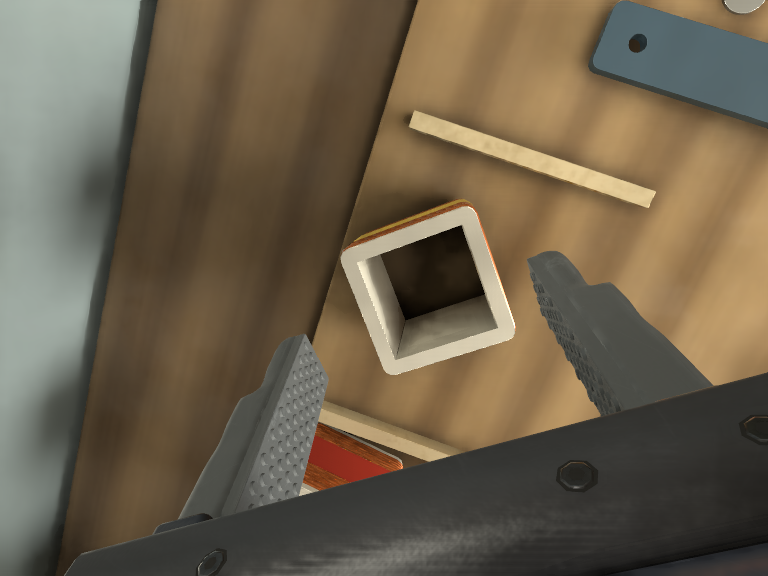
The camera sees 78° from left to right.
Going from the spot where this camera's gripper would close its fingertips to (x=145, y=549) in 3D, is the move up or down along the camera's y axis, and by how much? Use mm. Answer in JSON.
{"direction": "down", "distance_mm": 29}

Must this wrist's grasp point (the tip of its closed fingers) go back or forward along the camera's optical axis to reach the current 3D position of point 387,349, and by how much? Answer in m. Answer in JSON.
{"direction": "forward", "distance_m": 0.039}

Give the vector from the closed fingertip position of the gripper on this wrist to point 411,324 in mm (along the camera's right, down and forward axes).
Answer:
(2, 7, 82)

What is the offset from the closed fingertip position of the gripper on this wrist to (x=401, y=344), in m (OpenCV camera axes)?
(-0.004, 0.014, 0.057)

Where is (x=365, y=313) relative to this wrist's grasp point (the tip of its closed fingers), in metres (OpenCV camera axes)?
(-0.020, -0.001, 0.037)

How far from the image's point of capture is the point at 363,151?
0.247m

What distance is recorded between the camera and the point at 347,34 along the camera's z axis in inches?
9.23

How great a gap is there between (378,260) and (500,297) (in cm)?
7.0

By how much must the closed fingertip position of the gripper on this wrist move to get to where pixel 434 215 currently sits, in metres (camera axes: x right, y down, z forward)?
(0.007, -0.039, 0.028)

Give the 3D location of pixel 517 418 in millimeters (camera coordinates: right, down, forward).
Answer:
(72, 70, 254)

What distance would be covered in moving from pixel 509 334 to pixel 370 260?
6.9 centimetres

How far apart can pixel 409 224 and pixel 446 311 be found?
0.219 feet

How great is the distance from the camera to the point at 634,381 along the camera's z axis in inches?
3.24

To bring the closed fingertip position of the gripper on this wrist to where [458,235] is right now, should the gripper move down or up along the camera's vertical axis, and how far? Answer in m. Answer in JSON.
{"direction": "up", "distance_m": 0.038}

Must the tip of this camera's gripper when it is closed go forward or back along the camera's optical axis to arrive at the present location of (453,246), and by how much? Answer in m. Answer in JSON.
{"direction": "forward", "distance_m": 0.082}

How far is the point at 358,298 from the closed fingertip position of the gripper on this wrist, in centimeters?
4.3

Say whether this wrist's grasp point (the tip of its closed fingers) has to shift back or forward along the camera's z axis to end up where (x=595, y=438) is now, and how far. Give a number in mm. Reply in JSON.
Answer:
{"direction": "back", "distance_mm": 96}

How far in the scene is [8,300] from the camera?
229mm

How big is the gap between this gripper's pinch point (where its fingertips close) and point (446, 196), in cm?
9.7

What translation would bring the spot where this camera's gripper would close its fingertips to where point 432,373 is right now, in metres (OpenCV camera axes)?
(0.014, 0.035, 0.099)
